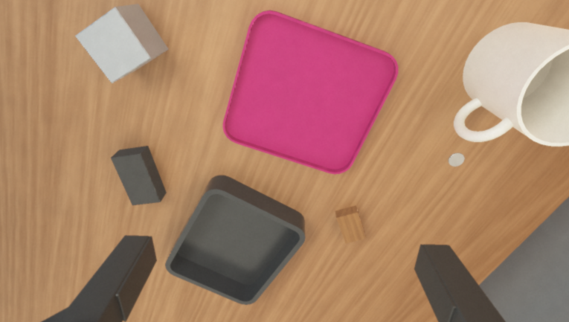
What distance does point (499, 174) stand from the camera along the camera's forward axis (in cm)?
42.3

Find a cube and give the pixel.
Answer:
(122, 41)

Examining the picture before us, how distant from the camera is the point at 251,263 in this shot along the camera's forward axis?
0.51 meters

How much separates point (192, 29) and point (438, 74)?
0.886 ft

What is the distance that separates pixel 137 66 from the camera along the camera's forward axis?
32.2 cm

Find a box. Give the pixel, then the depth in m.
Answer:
(139, 175), 0.413 m

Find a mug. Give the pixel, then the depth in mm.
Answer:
[547,94], 351 mm

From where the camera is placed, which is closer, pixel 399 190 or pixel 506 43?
pixel 506 43

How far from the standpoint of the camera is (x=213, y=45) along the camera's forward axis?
14.18 inches

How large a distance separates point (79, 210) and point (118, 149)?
0.430 feet

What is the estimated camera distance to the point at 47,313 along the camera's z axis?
58.9cm

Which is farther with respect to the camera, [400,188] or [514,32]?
[400,188]

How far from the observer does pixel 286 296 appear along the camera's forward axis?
1.776 feet

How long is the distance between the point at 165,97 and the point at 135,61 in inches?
2.88

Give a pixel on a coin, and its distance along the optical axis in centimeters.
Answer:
(456, 159), 41.3 centimeters

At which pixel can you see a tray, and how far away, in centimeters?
(306, 92), 37.8 centimeters

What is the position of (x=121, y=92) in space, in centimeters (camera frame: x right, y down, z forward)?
(-19.4, -8.1, 38.9)

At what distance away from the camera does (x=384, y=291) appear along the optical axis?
0.53 metres

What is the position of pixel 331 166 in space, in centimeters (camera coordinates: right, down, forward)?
(5.9, 0.8, 42.2)

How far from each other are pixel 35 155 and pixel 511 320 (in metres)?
0.81

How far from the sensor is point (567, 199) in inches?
23.26

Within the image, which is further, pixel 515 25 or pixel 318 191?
pixel 318 191
